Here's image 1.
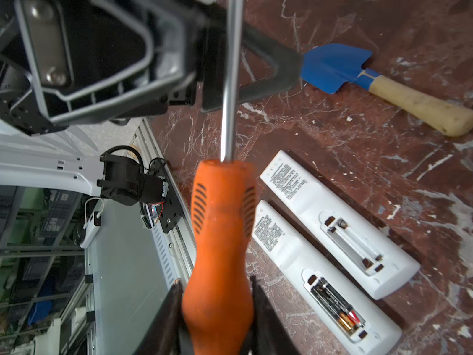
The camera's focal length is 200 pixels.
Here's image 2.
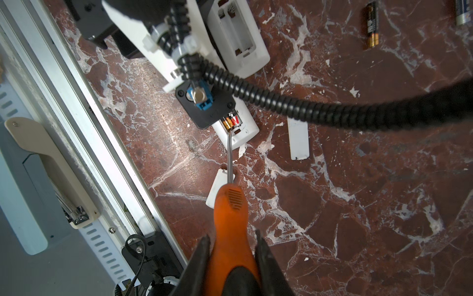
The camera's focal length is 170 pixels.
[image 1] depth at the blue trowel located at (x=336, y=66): 0.281 metres
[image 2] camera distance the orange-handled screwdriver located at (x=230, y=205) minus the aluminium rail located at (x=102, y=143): -0.133 metres
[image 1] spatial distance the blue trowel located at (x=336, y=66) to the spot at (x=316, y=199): 0.168 metres
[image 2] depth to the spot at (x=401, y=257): 0.266 metres
